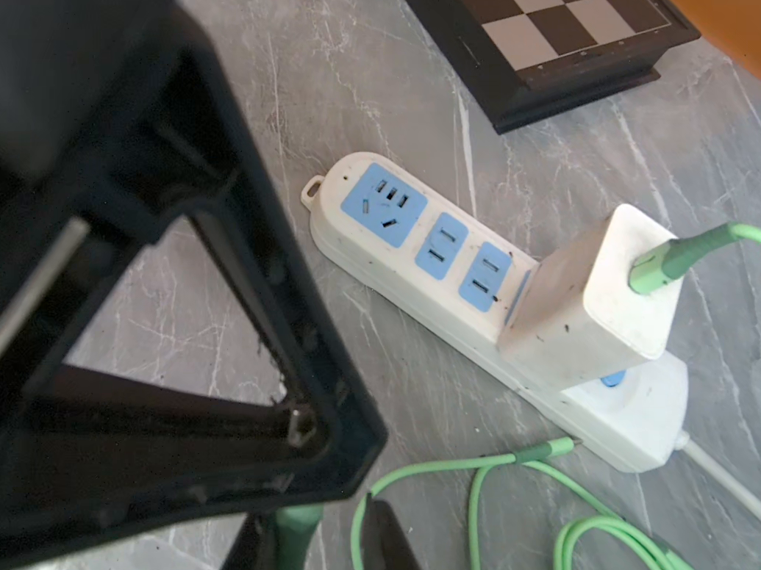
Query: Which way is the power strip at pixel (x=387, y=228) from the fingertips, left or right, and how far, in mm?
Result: Maybe 29mm to the right.
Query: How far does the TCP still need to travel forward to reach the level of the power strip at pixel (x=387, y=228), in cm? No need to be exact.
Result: 15cm from the fingertips.
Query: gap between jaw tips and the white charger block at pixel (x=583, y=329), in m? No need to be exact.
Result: Looks like 0.12m.
